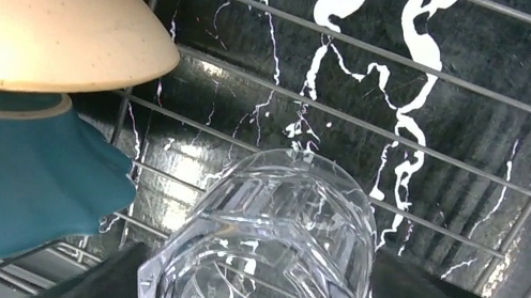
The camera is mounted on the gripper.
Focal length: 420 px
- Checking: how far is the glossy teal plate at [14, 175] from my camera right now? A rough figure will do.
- 112mm.
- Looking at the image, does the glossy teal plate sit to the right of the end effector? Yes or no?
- No.
